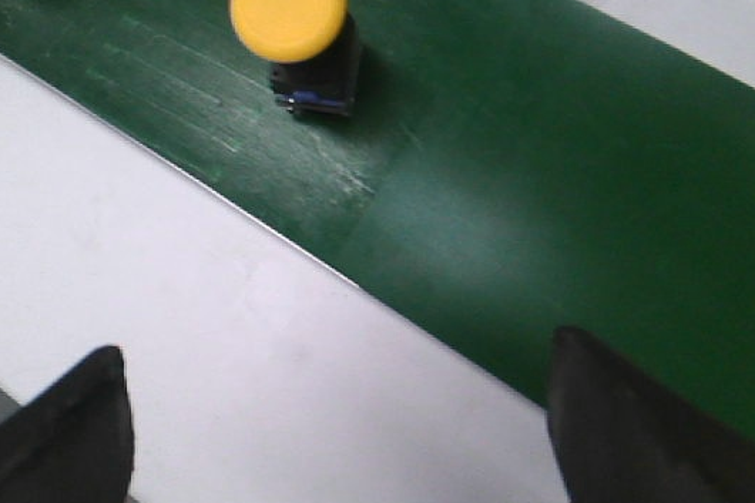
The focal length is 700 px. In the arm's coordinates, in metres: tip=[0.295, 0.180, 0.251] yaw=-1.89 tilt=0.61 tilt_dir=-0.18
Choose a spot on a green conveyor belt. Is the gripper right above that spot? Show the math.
Green conveyor belt: pixel (540, 170)
Spot straight below the gripper: (395, 378)
Offset right in the image ≈ 0.063 m
Offset up in the image ≈ 0.080 m
Image right, in the arm's axes = (cos(yaw), sin(yaw)) = (cos(-1.89), sin(-1.89)) = (-0.314, -0.949)
Image up, in the arm's axes = (-sin(yaw), cos(yaw)) = (0.949, -0.314)
Move = offset right × image right + offset up × image up = 0.063 × (-0.314, -0.949) + 0.080 × (0.949, -0.314) = (0.056, -0.085) m
New position = tip + move = (0.295, 0.180) + (0.056, -0.085) = (0.351, 0.095) m
Length of the move = √(0.056² + (-0.085)²) = 0.102 m
Lined up (within 0.02 m)? 0.102 ≥ 0.02, so no
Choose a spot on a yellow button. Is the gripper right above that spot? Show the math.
Yellow button: pixel (289, 2)
Spot straight below the gripper: (395, 378)
Offset right in the image ≈ -0.024 m
Offset up in the image ≈ 0.116 m
Image right, in the arm's axes = (cos(yaw), sin(yaw)) = (cos(-1.89), sin(-1.89)) = (-0.314, -0.949)
Image up, in the arm's axes = (-sin(yaw), cos(yaw)) = (0.949, -0.314)
Move = offset right × image right + offset up × image up = -0.024 × (-0.314, -0.949) + 0.116 × (0.949, -0.314) = (0.118, -0.014) m
New position = tip + move = (0.295, 0.180) + (0.118, -0.014) = (0.413, 0.166) m
Length of the move = √(0.118² + (-0.014)²) = 0.119 m
Lined up (within 0.02 m)? 0.119 ≥ 0.02, so no
